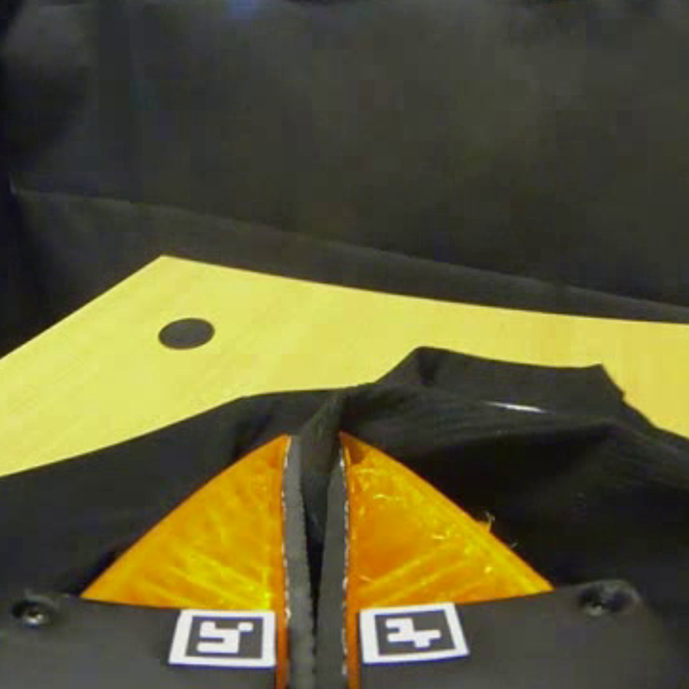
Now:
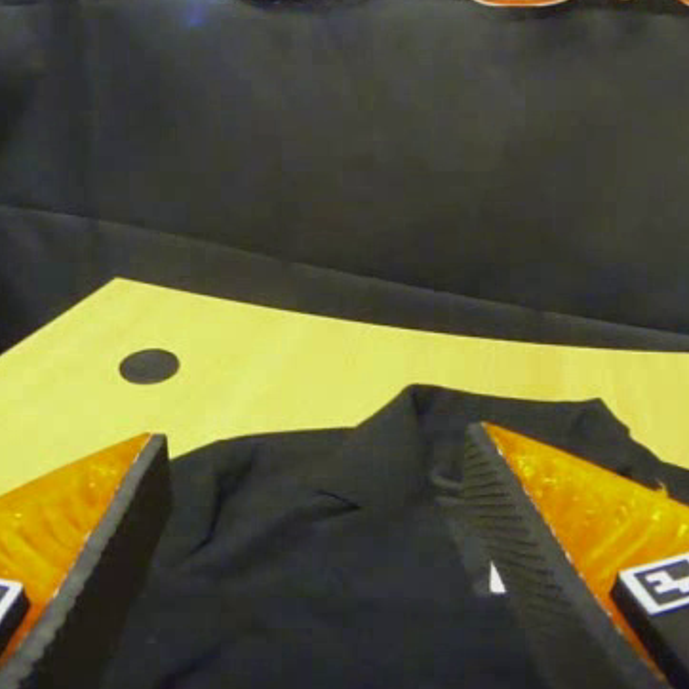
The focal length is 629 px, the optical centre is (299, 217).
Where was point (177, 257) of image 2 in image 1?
[219, 236]
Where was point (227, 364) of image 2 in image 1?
[258, 331]
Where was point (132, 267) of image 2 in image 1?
[176, 246]
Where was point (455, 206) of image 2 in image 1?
[478, 184]
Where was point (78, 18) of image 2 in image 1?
[123, 15]
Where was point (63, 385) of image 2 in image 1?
[106, 351]
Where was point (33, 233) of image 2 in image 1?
[85, 217]
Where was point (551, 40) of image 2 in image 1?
[561, 23]
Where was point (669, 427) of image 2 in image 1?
[669, 394]
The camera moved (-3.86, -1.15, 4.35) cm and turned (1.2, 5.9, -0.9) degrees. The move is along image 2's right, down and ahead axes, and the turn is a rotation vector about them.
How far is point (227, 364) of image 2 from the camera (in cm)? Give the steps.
Same point in image 1: (258, 331)
Lens distortion: too large to triangulate
Estimated depth ~ 53.7 cm
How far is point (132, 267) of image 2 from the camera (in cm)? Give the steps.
Same point in image 1: (176, 246)
Lens distortion: too large to triangulate
Estimated depth ~ 91.8 cm
